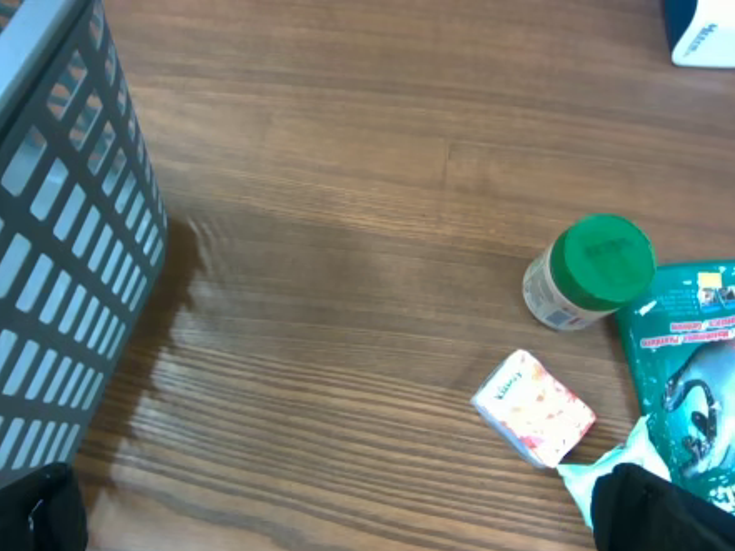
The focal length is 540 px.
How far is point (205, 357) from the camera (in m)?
0.42
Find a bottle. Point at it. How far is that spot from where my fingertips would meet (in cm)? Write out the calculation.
Where the fingertips would meet: at (341, 491), depth ≈ 9.5 cm
Bottle: at (590, 272), depth ≈ 36.7 cm
Forward = object depth − fingertip depth = 36.7 − 9.5 = 27.2 cm
Right of the fingertips ≈ 16.7 cm
Down from the fingertips ≈ -5.3 cm
Distance = √(forward² + right² + down²) = √(27.2² + 16.7² + (-5.3)²) = 32.4 cm
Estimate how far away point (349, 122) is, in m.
0.49
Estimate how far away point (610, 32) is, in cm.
53.8
